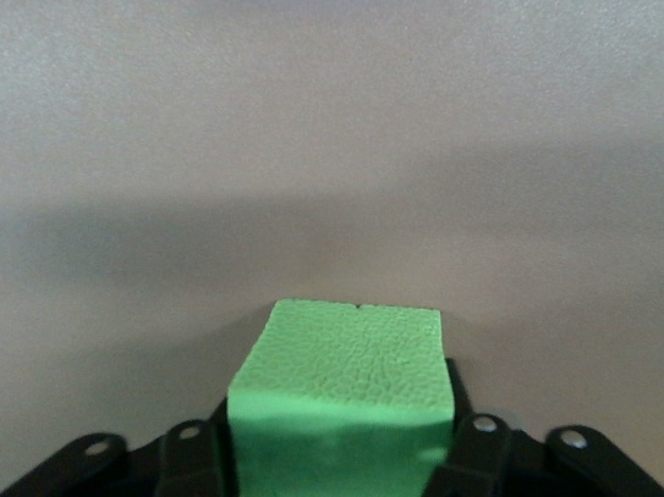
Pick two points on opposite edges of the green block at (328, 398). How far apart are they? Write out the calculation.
Physical size ≈ 5.6 cm
Edge pixels: (228, 398), (451, 398)
Size in pixels = 451 − 228 = 223 px
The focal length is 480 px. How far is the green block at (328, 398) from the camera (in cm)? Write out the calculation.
Depth = focal length × physical size / size in pixels = 480 × 5.6 / 223 = 12.1 cm
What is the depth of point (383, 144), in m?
0.162
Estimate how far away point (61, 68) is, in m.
0.160
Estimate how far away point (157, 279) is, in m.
0.174
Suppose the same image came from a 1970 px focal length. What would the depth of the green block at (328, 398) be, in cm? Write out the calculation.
Depth = focal length × physical size / size in pixels = 1970 × 5.6 / 223 = 49.5 cm
